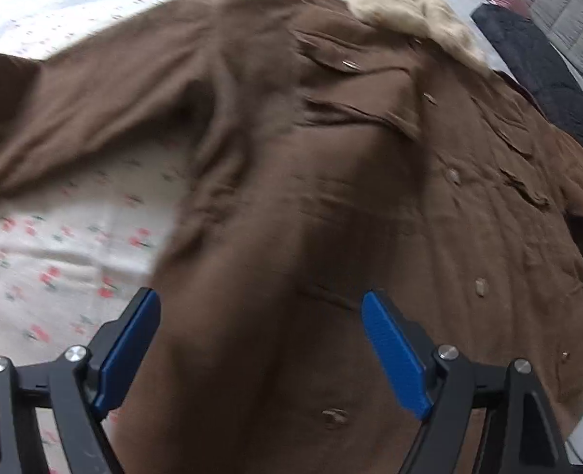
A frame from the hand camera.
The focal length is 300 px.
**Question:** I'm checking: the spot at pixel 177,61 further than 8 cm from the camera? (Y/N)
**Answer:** Y

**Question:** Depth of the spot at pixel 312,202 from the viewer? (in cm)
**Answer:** 16.9 cm

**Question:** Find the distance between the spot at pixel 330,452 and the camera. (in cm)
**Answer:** 15.0 cm

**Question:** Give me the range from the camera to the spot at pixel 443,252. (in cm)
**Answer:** 21.0 cm

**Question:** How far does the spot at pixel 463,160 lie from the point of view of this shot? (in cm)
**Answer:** 26.0 cm

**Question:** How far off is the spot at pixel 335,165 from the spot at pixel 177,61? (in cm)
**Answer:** 15.2 cm

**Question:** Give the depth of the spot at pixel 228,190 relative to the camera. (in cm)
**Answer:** 16.5 cm

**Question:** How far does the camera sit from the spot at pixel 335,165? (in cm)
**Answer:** 18.2 cm

